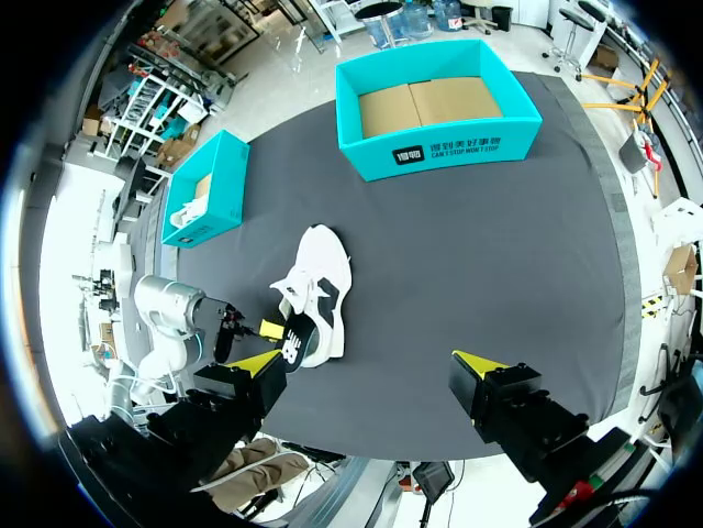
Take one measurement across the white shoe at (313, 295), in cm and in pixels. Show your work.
Actual size ≈ 25.6 cm
Opposite edges: (303, 236), (325, 360)
Size in pixels = √((325 - 303)² + (360 - 236)²) = 126 px
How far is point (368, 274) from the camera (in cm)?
47.2
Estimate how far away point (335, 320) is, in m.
0.450
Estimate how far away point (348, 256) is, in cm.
48.8
